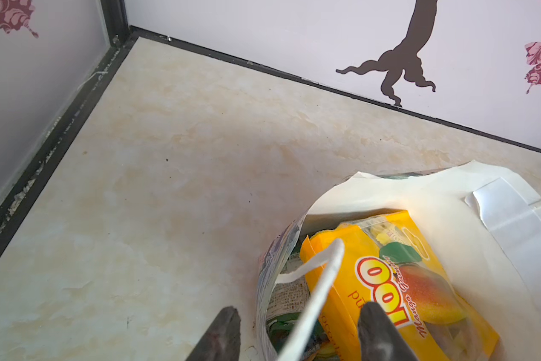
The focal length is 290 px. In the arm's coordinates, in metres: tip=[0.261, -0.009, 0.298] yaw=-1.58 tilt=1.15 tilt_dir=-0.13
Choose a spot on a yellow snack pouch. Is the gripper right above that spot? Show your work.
Yellow snack pouch: at (391, 272)
Going straight down, the gripper lands at: (295, 325)
Offset right in the picture: about 0.098 m
Offset up in the picture: about 0.052 m
Picture right, in the arm's axes = (cos(yaw), sin(yaw)) = (cos(-1.58), sin(-1.58)) = (-0.009, -1.000)
Picture up, in the arm's axes = (-sin(yaw), cos(yaw)) = (1.000, -0.009)
Move = offset right * picture right + offset up * picture up = 0.098 * (-0.009, -1.000) + 0.052 * (1.000, -0.009) = (0.051, -0.098) m
New position = tip + move = (0.261, -0.009) + (0.051, -0.098) = (0.312, -0.107) m
Distance to move = sqrt(0.051^2 + (-0.098)^2) = 0.110 m
Lined up (within 0.02 m)? 0.110 >= 0.02, so no
